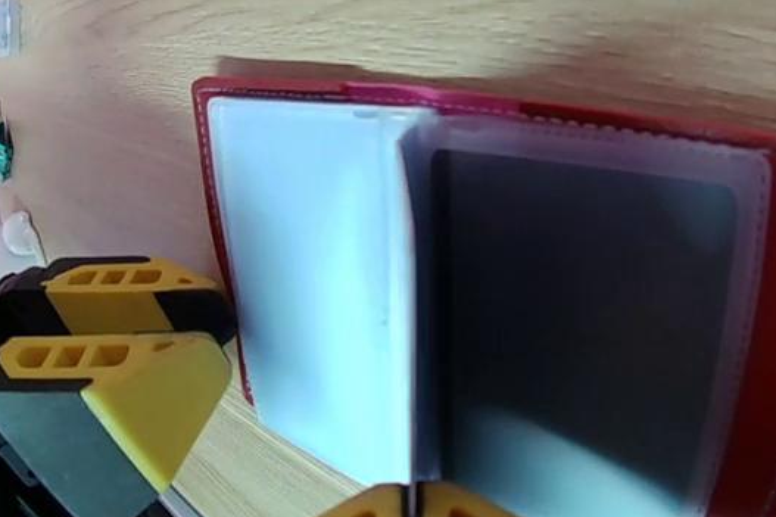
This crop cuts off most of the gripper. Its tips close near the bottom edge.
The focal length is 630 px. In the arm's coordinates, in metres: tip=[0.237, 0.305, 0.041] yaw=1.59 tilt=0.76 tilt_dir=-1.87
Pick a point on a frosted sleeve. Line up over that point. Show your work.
Frosted sleeve: at (592, 329)
Spot straight below the gripper: (516, 435)
Offset right in the image ~ 0.014 m
Offset up in the image ~ 0.027 m
Image right, in the arm's axes = (cos(yaw), sin(yaw)) = (cos(1.59), sin(1.59)) = (-0.019, 1.000)
Image up, in the arm's axes = (-sin(yaw), cos(yaw)) = (-1.000, -0.019)
Move = offset right * image right + offset up * image up = 0.014 * (-0.019, 1.000) + 0.027 * (-1.000, -0.019) = (-0.027, 0.013) m
Target = tip + move = (0.237, 0.305) + (-0.027, 0.013) = (0.210, 0.318) m
Distance to move = sqrt((-0.027)**2 + 0.013**2) = 0.030 m
Lined up before moving (within 0.02 m)? 0.030 >= 0.02, so no
